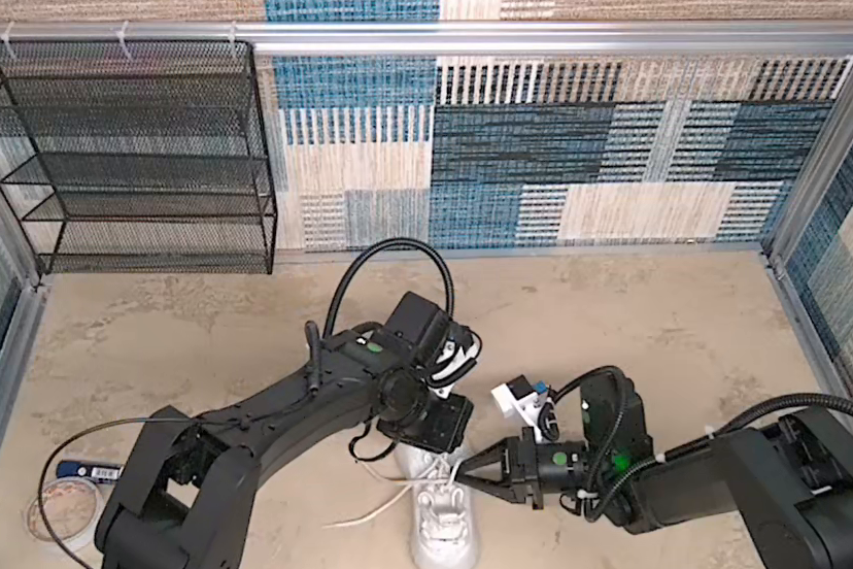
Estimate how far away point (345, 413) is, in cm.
67.8
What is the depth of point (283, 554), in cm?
92.7
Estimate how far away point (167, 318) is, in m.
1.160
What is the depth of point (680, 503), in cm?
71.1
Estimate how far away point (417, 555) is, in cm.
89.6
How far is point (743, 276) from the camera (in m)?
1.201
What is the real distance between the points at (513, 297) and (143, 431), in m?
0.746
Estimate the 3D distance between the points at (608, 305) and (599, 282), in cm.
3.8
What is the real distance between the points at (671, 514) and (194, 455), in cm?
44.1
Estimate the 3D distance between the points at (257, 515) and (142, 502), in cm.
41.5
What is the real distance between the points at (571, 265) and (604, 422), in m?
0.450
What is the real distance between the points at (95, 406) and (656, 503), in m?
0.728
